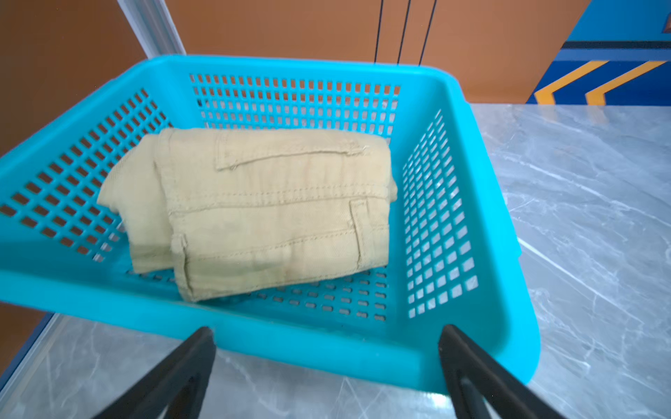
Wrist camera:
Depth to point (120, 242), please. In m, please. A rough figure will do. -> Approximately 0.24 m.
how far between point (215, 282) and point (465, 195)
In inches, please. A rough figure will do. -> Approximately 8 in.
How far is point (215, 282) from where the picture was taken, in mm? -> Approximately 190 mm.
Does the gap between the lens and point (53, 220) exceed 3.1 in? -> Yes.
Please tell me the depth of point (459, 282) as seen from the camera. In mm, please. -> Approximately 138 mm.
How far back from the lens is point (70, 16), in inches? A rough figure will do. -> Approximately 11 in.
